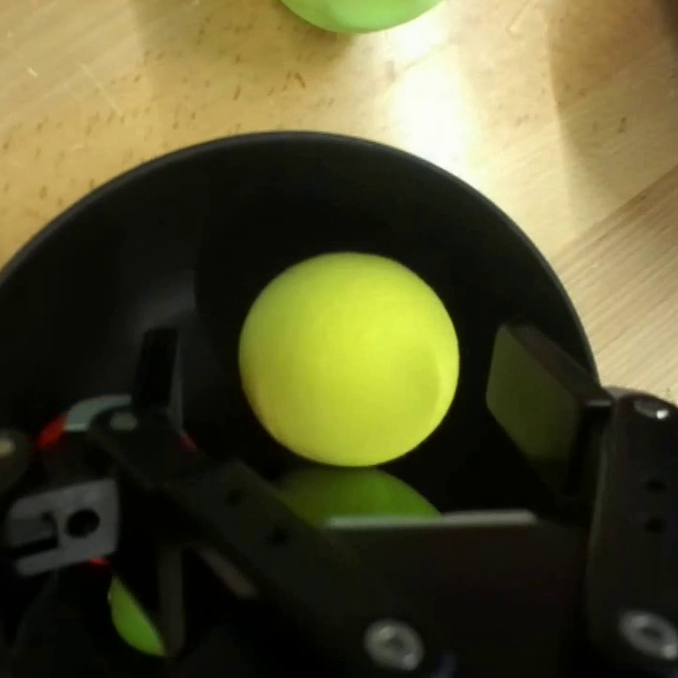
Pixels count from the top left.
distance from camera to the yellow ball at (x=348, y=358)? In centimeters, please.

17.2 cm.

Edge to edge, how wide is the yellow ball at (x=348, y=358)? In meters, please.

0.058 m.

